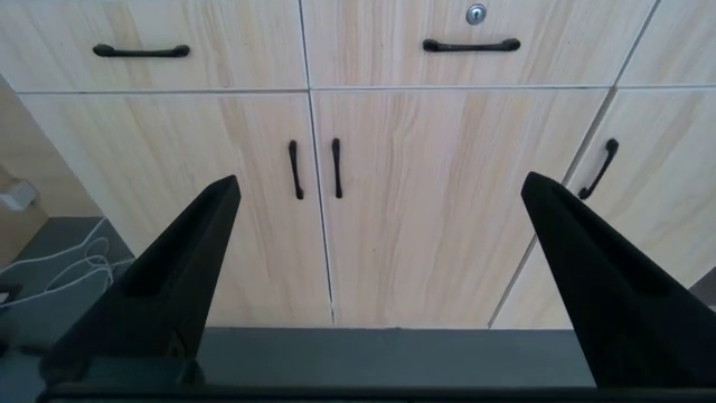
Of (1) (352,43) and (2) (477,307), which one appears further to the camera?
(2) (477,307)

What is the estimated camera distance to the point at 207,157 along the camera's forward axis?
0.580m

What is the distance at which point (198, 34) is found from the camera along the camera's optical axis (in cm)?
43.1

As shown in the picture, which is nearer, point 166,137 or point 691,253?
point 166,137

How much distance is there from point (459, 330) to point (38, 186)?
5.424ft

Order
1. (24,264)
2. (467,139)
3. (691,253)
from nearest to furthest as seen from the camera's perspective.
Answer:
(467,139) → (691,253) → (24,264)

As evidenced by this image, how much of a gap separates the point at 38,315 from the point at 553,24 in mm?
1705

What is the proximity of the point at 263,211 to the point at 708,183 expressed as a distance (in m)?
0.827

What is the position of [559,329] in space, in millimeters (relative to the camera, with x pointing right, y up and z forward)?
(597, -374, 1061)

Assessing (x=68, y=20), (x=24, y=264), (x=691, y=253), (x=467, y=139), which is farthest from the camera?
(x=24, y=264)

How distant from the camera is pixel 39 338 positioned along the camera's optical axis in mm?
1223

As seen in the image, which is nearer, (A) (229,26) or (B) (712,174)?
(A) (229,26)

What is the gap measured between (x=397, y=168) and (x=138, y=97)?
0.394 meters

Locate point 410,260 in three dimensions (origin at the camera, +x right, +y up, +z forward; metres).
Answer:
(0.121, -0.131, 0.823)

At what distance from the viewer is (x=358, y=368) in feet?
3.370

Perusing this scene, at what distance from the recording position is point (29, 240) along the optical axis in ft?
4.755

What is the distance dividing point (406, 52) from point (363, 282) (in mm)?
588

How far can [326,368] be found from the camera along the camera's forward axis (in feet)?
3.388

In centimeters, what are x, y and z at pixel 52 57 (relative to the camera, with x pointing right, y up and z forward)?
(-38.3, 18.2, 45.4)

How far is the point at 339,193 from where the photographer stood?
0.634 metres

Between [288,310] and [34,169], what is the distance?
114.7cm

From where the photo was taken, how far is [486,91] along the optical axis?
50.2cm

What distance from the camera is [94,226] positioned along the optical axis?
1.495 meters
